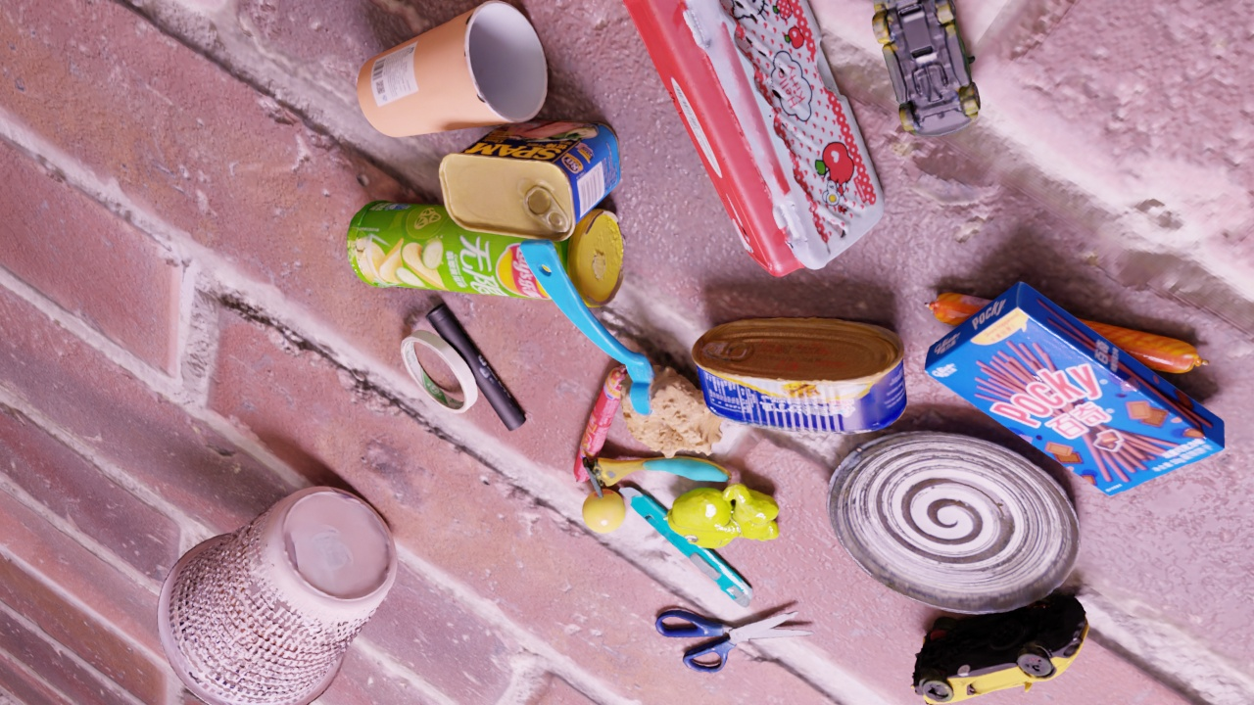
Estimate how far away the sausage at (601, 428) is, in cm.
78.1
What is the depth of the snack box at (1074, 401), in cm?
56.2
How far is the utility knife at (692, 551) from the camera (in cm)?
82.1
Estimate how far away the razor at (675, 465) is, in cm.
77.2
